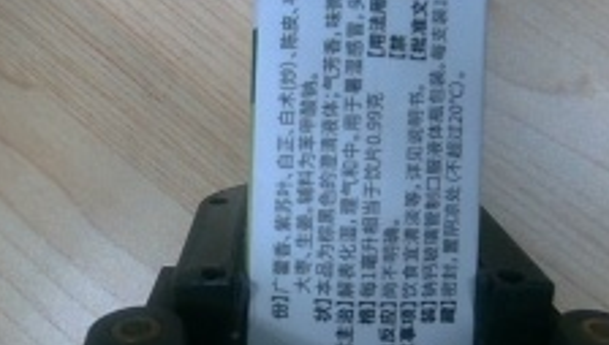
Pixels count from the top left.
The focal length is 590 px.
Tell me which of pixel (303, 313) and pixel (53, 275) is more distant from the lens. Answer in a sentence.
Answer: Pixel (53, 275) lies farther out.
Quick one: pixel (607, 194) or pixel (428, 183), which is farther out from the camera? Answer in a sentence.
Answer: Pixel (607, 194) is further.
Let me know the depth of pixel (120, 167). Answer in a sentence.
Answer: The camera is 160 mm from pixel (120, 167).
